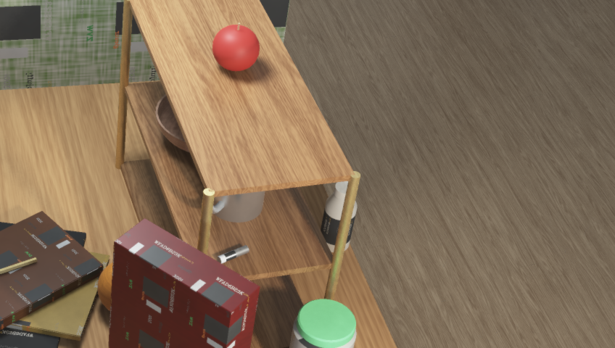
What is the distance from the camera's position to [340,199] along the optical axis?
183.4 centimetres

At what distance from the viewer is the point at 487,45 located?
363.7 centimetres

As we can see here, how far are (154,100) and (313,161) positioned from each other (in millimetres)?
396

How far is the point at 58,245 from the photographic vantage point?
5.794 feet

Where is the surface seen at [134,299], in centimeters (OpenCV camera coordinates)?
(-20.6, 15.0, 147.7)

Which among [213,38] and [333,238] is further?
[333,238]

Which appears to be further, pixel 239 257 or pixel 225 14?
pixel 225 14

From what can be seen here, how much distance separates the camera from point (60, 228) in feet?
5.882

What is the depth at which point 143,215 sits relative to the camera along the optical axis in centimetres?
188.1

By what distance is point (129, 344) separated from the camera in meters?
1.529

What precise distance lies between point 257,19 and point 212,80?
170mm

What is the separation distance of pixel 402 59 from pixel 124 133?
170.4 cm

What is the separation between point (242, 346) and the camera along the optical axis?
57.61 inches

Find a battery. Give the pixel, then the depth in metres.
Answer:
(233,254), 1.608 metres

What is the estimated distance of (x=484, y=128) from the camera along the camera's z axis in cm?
331.6

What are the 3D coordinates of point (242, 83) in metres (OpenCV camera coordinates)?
(-0.087, -0.121, 1.655)

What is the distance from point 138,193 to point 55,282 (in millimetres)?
253

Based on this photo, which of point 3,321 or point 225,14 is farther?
point 225,14
